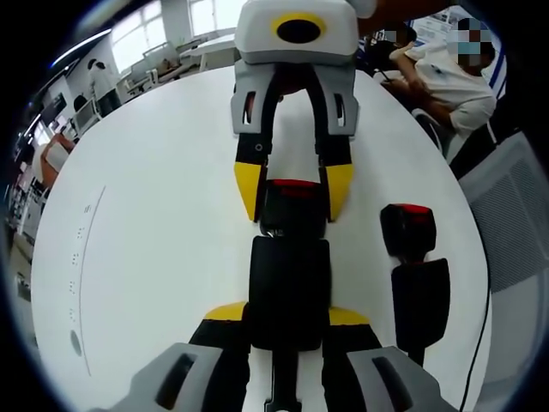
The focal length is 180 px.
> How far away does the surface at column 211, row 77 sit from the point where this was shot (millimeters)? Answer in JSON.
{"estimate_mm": 347}
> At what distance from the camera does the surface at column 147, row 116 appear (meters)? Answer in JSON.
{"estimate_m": 0.271}
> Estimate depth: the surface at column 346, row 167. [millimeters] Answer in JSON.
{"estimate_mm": 124}
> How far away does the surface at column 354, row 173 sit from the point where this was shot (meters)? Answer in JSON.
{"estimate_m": 0.181}
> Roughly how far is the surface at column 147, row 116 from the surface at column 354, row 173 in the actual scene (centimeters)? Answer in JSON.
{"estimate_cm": 42.6}
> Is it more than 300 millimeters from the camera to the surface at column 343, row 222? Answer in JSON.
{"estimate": false}
